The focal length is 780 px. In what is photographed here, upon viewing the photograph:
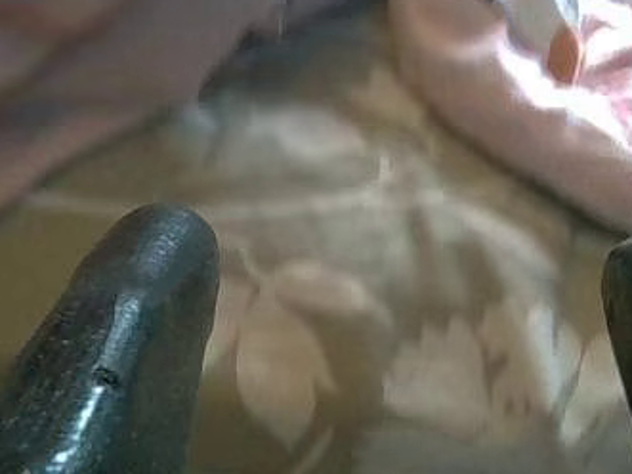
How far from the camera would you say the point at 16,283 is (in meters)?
0.26

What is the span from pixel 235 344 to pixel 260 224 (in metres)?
0.04

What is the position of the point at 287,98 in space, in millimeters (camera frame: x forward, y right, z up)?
(282, -11, 50)

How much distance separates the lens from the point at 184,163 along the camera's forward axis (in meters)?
0.27

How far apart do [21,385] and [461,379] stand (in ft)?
0.67

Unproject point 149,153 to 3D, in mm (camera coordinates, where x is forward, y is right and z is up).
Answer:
(264, -56, 28)

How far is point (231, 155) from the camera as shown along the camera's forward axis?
268 millimetres

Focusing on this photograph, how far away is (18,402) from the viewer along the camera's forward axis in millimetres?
63

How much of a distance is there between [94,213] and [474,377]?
136mm

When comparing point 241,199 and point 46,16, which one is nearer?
point 46,16

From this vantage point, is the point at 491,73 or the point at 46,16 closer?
the point at 46,16

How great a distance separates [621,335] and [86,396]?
6.7 centimetres

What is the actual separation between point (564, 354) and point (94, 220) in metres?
0.16

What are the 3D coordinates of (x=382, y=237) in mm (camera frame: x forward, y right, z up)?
(260, 22, 0)

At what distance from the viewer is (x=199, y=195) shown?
0.26 m

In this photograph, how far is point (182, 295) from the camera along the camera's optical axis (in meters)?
0.08

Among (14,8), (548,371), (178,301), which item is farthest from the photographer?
(548,371)

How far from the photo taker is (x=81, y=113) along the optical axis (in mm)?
250

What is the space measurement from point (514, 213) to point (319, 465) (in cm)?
11.0

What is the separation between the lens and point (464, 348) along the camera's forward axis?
0.25 m

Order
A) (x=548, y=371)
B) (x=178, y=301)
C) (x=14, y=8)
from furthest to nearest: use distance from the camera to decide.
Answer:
(x=548, y=371), (x=14, y=8), (x=178, y=301)

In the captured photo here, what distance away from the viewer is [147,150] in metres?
0.27
